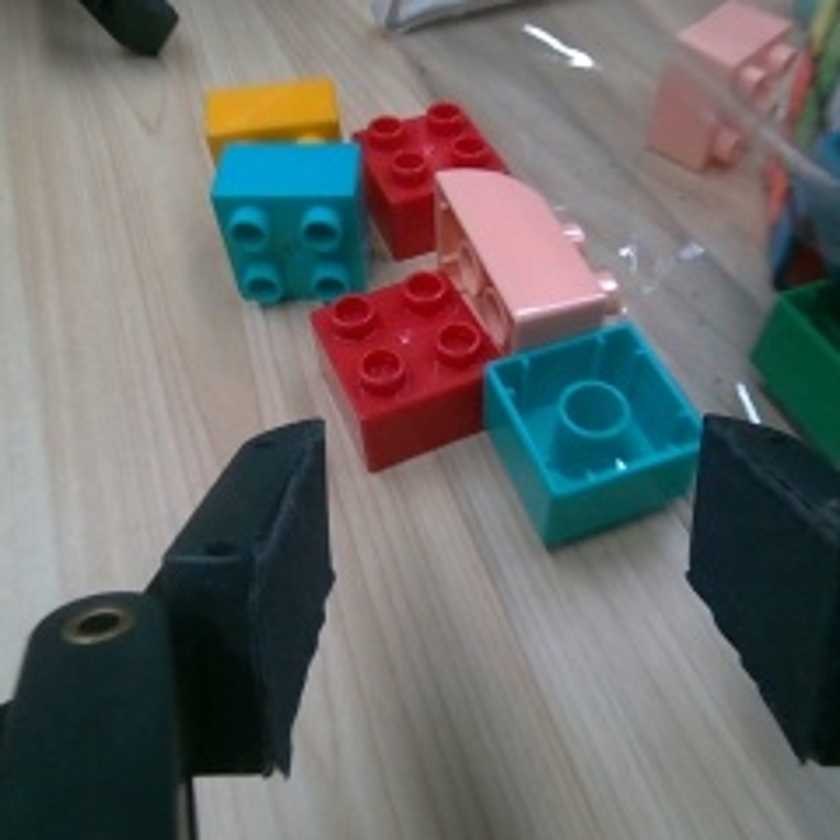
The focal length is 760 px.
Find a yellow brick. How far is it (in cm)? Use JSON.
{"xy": [274, 117], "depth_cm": 17.9}
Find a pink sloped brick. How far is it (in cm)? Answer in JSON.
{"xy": [516, 264], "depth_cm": 14.9}
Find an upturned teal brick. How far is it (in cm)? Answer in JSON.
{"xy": [586, 428], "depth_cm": 14.6}
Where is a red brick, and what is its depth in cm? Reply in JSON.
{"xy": [400, 362], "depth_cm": 14.7}
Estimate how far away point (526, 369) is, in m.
0.146
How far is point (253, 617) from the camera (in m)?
0.068
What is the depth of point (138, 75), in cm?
24.9
